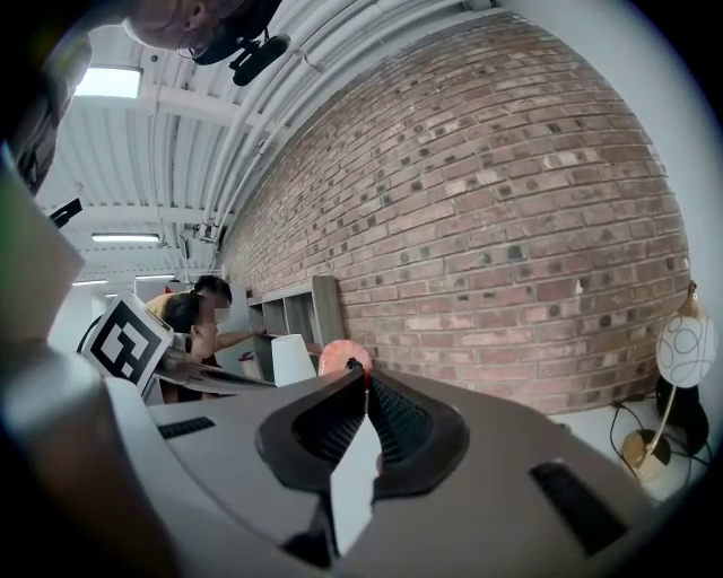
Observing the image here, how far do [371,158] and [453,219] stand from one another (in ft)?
1.430

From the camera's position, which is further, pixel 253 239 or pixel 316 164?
pixel 253 239

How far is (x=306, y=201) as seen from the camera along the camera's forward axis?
0.879 metres

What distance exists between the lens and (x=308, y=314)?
0.873 meters

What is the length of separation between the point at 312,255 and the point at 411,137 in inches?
27.48

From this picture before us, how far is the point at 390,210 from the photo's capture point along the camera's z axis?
1.908ft

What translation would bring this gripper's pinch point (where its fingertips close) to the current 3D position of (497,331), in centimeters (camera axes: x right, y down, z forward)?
(37.5, 7.4, 29.5)

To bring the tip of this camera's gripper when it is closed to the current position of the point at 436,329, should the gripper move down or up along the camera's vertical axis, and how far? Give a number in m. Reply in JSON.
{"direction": "down", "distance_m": 0.084}

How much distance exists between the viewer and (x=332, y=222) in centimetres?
76.0

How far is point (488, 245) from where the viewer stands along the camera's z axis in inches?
16.10

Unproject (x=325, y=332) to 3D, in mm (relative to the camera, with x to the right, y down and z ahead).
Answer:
(-162, 186, 660)

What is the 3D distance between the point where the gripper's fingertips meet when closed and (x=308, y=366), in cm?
54.9

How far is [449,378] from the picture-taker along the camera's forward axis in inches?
19.20

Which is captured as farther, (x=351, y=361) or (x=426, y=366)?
(x=426, y=366)

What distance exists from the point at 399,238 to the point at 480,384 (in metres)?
0.545

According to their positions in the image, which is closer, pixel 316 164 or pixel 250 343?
pixel 316 164

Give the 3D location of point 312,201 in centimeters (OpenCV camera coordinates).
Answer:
(-29.3, -46.0, 84.8)

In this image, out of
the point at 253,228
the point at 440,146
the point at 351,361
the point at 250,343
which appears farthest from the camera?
the point at 253,228

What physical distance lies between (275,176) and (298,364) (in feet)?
4.575

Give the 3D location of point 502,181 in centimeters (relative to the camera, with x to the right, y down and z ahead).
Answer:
(38.3, -29.7, 36.0)

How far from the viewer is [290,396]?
62 mm

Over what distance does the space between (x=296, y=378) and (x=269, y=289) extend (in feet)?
3.059

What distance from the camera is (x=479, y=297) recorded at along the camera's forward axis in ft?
1.415

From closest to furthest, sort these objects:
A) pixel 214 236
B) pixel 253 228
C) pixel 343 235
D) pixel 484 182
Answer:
pixel 484 182 → pixel 343 235 → pixel 253 228 → pixel 214 236

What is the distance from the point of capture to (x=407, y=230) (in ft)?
1.812

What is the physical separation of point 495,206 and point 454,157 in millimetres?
205

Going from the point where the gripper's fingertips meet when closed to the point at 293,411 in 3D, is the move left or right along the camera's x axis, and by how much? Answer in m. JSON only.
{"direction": "left", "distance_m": 0.020}
